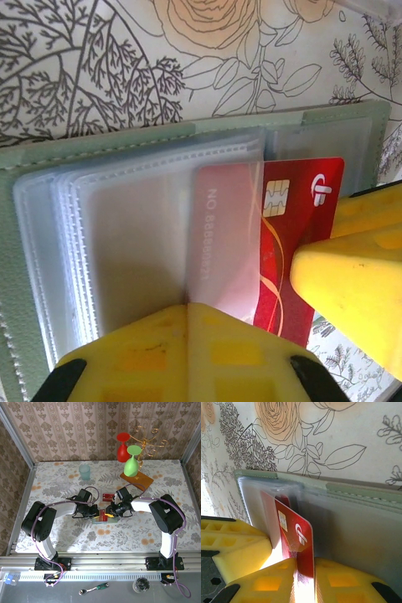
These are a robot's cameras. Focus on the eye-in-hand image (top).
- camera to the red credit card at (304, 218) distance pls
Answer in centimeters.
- I'd say 10.7 centimeters.
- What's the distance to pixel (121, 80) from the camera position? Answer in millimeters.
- 74 millimeters.
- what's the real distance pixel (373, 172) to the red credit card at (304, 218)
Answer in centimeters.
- Close to 7.5 centimeters.
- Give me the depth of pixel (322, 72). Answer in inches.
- That's 4.6 inches.
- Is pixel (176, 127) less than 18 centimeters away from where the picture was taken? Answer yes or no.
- Yes.
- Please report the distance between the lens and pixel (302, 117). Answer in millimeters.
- Around 113 millimeters.
